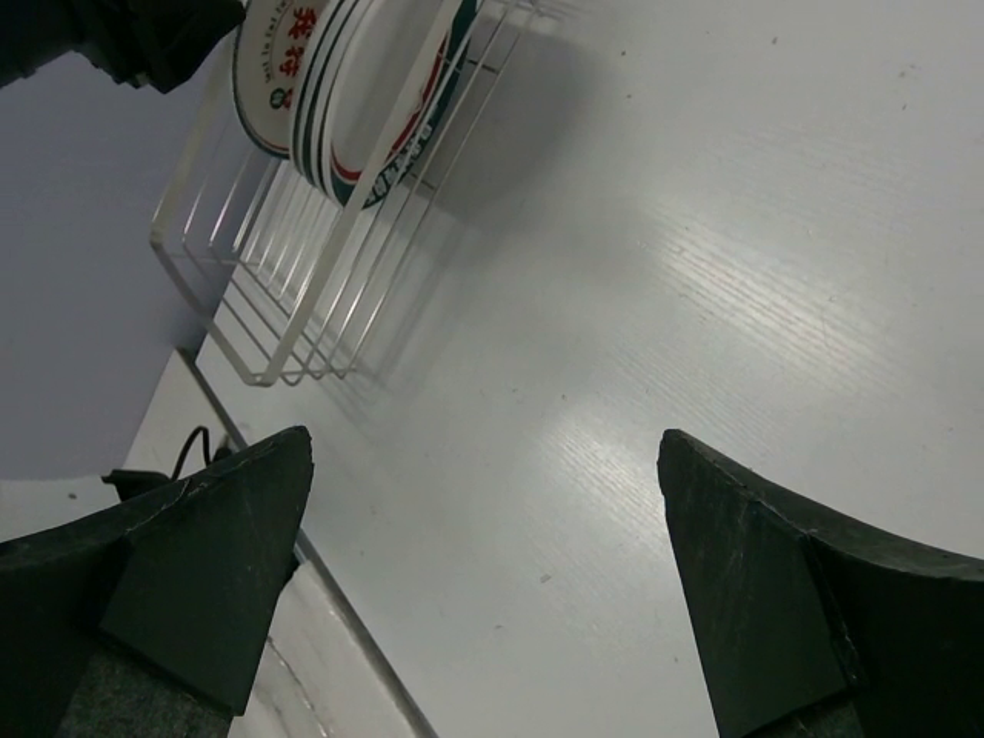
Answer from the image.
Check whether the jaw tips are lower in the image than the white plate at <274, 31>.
Yes.

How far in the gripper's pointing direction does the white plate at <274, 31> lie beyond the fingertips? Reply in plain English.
38.2 cm forward.

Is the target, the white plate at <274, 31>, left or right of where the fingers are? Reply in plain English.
Left, no doubt.

